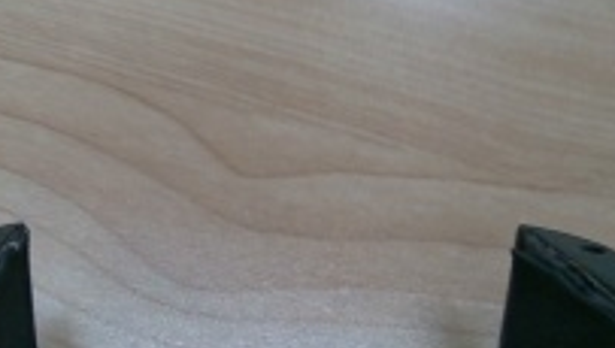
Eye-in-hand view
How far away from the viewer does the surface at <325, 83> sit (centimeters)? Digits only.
13.9
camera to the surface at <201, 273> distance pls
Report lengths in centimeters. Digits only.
11.2
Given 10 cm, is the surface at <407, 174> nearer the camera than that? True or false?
False
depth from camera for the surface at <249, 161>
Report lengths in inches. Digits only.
5.0
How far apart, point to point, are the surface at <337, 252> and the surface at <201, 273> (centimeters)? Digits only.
2.4
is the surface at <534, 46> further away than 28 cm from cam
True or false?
False
